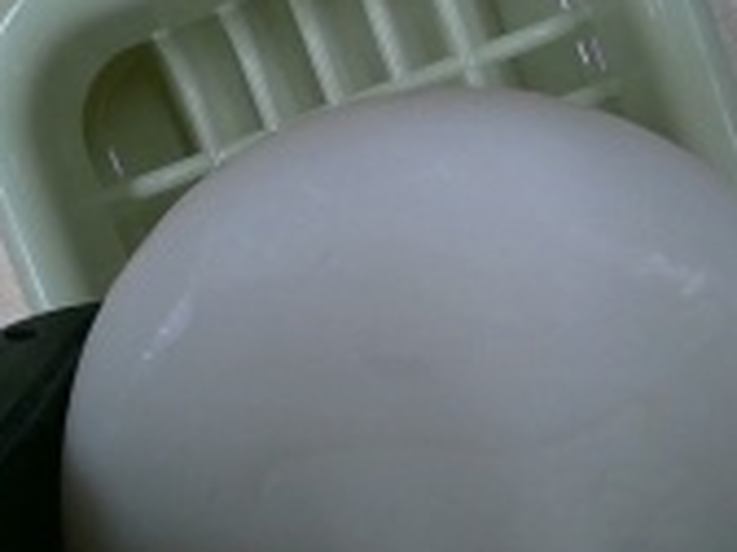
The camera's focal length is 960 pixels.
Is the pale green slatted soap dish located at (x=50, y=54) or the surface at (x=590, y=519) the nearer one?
The surface at (x=590, y=519).
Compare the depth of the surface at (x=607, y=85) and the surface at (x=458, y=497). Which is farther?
The surface at (x=607, y=85).
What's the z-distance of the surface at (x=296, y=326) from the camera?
7 centimeters.
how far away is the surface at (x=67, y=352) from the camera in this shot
9 centimeters.
